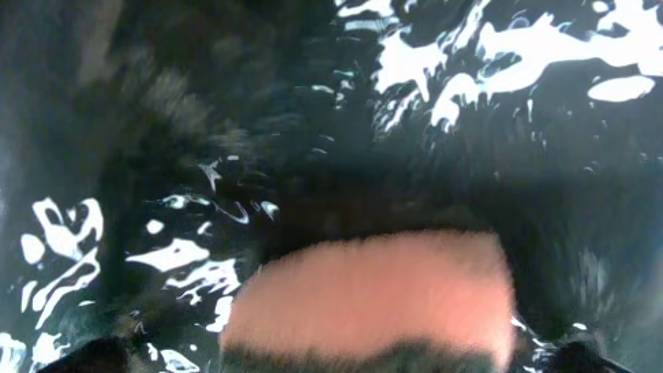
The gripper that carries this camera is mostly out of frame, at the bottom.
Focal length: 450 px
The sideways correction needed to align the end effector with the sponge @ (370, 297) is 0.006 meters right.
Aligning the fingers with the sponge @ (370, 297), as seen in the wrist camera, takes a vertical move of 0.024 meters up.
